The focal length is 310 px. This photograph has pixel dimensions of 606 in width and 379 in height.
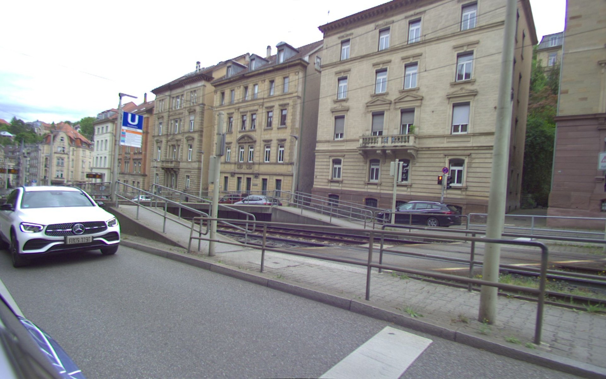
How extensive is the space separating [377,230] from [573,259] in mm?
7329

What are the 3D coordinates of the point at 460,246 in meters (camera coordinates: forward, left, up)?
(9.88, -5.07, -1.77)

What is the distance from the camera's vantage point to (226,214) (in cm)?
2059

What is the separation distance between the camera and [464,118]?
68.5 feet

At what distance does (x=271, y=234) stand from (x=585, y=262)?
994cm

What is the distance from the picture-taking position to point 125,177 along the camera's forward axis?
58130mm

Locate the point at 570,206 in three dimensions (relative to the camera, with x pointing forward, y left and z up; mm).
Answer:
(17013, -14705, -958)

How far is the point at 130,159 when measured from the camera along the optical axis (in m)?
57.3

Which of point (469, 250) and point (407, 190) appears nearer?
point (469, 250)

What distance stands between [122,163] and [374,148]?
52.7m

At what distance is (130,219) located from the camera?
31.7 feet

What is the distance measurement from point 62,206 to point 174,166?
127 feet

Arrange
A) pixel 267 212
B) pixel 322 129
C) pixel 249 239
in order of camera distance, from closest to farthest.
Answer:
pixel 249 239 → pixel 267 212 → pixel 322 129

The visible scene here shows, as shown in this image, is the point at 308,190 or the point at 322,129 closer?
the point at 322,129

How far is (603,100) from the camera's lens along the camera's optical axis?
16.4 meters

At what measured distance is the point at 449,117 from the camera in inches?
840

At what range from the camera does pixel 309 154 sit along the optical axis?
107 feet

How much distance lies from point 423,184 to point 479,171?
11.9ft

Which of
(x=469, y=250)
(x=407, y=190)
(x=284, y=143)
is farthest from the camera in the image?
(x=284, y=143)

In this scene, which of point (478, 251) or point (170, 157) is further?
point (170, 157)

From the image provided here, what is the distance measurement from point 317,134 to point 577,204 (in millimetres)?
18735

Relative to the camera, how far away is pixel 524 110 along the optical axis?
89.2 ft

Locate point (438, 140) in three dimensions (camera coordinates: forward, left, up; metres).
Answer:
(21.76, -9.69, 3.23)
